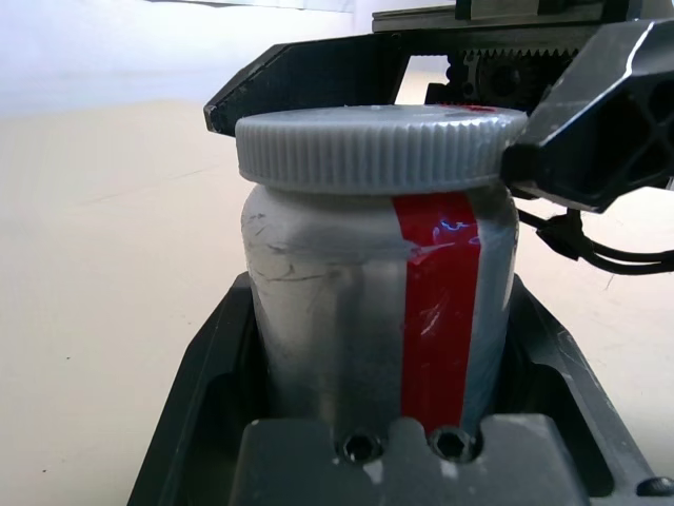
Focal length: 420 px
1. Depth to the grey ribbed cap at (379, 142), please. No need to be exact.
Maybe 62mm.
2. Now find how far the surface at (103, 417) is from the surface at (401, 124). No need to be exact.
Close to 208mm.
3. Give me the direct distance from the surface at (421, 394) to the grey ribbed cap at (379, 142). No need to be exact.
Roughly 46mm in a straight line.
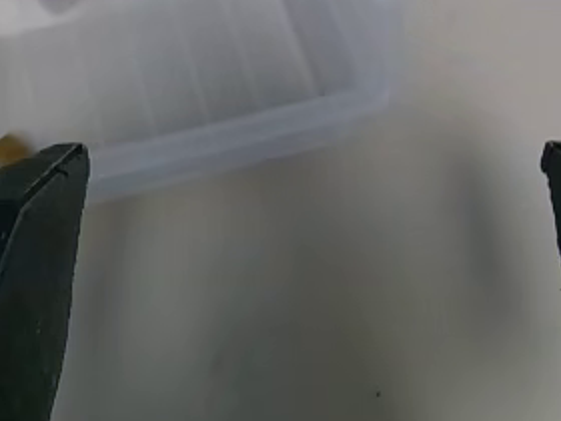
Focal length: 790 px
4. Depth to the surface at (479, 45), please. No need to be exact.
Maybe 194mm.
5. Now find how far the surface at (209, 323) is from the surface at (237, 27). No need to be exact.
Close to 74mm.
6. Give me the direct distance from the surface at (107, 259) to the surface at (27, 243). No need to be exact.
Roughly 64mm in a straight line.
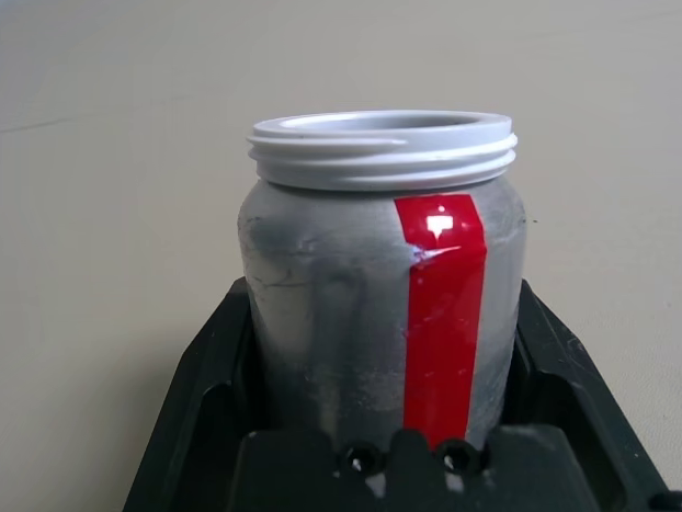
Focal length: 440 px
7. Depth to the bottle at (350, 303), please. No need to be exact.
Maybe 71mm.
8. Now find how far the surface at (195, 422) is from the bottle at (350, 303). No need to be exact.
Close to 33mm.
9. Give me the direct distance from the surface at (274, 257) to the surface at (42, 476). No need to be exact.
Roughly 119mm in a straight line.
